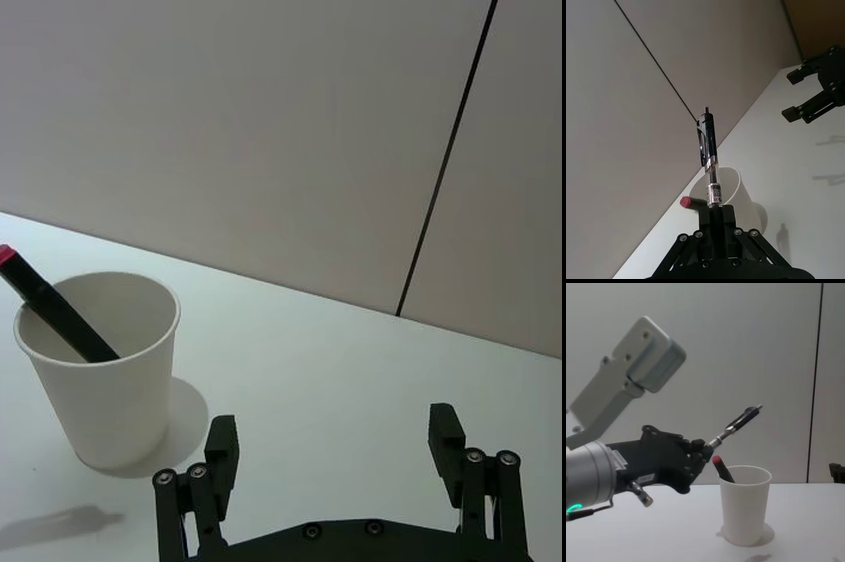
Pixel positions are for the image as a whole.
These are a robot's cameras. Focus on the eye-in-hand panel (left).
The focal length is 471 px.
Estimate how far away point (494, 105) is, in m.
0.368
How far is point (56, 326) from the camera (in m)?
0.279
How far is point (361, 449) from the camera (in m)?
0.367
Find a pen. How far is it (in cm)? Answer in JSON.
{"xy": [57, 312], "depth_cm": 27.6}
